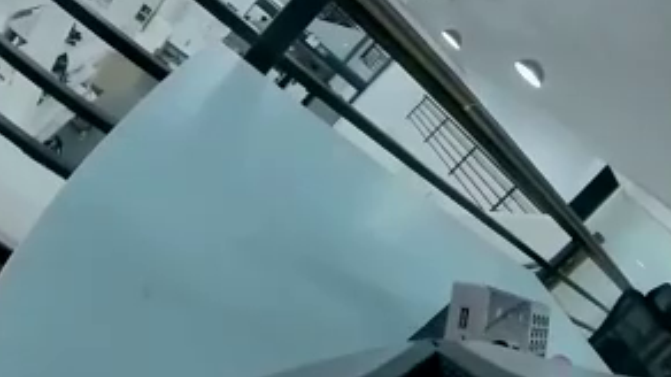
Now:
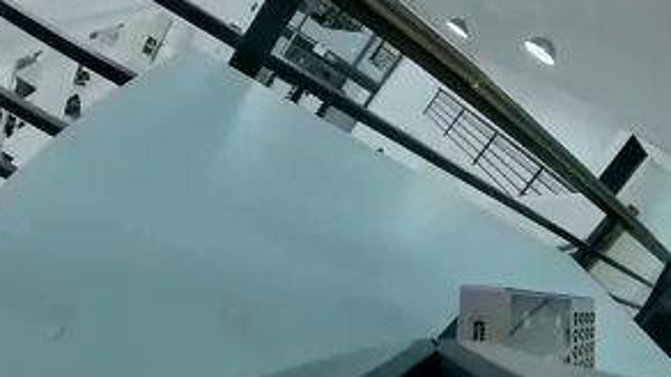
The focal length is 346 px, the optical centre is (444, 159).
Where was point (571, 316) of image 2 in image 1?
[529, 327]
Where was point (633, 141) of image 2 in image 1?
[606, 171]
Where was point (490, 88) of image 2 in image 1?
[480, 111]
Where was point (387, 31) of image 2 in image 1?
[391, 46]
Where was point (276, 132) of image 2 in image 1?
[288, 134]
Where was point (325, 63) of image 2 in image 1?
[315, 54]
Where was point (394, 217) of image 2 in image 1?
[384, 222]
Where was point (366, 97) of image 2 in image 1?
[352, 94]
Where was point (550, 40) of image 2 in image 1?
[539, 63]
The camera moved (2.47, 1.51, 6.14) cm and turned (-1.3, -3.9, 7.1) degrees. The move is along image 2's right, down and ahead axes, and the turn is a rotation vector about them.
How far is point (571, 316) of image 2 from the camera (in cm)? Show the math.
Match in image 1: (529, 327)
Lens distortion: too large to triangulate
Estimated depth ≈ 22.5 cm
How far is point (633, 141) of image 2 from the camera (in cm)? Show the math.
Match in image 1: (606, 171)
Lens distortion: too large to triangulate
Estimated depth ≈ 521.9 cm
